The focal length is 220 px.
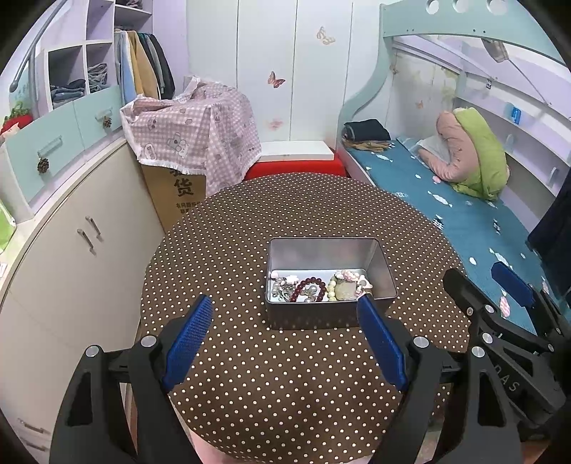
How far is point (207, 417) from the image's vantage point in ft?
0.57

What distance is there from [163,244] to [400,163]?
4.908 ft

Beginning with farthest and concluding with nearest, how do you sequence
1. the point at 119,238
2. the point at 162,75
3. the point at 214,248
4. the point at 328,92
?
the point at 328,92
the point at 162,75
the point at 119,238
the point at 214,248

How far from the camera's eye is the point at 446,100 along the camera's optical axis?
132.8 cm

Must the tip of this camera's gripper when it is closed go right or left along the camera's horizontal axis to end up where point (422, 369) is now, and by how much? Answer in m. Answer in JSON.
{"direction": "right", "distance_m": 0.048}

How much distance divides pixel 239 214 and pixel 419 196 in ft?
3.40

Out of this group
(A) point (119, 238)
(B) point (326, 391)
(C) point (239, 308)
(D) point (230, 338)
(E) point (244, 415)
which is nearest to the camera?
(E) point (244, 415)

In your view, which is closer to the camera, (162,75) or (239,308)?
(239,308)

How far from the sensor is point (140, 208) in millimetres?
950

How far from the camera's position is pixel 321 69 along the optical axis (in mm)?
1249

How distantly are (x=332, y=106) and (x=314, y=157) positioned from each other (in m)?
0.49

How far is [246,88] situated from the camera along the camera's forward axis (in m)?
1.31

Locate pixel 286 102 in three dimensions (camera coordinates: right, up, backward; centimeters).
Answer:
(0.1, 102.1, -142.3)

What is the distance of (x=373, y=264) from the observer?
0.939ft

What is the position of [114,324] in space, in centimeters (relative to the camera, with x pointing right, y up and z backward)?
(-72.1, -35.4, -66.5)

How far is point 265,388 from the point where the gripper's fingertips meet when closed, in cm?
15.3

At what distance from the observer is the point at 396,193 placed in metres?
1.04

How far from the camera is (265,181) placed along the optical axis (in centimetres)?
51.6

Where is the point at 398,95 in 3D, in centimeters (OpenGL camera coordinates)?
(92.6, 118.7, -136.7)

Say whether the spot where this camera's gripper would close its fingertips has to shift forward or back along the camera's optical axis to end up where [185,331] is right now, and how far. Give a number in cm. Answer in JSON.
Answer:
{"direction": "back", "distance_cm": 5.0}

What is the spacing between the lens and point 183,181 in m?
1.01

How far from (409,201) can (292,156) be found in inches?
32.27

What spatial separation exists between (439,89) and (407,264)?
6.638 feet

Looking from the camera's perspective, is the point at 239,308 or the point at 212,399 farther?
the point at 239,308

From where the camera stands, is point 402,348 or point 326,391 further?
point 326,391

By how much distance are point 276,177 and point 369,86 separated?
57.21 inches

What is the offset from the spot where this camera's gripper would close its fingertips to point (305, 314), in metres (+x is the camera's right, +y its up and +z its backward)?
(0.021, -0.045, -0.096)
